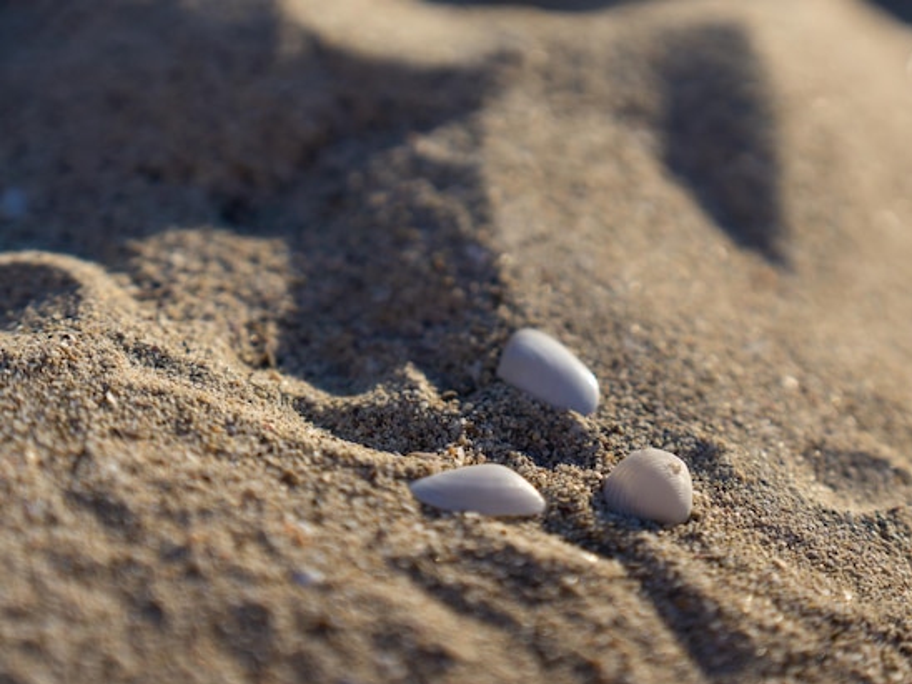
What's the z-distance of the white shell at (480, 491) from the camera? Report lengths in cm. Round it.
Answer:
roughly 21 cm
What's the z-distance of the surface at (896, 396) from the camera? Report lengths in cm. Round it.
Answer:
roughly 26 cm
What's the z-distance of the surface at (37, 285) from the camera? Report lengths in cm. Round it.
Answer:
roughly 23 cm
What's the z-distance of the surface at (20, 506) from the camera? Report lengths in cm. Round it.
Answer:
roughly 19 cm
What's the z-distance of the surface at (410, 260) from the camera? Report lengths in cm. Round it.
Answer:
roughly 25 cm
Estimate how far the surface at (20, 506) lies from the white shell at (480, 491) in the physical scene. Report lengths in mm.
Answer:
roughly 64 mm
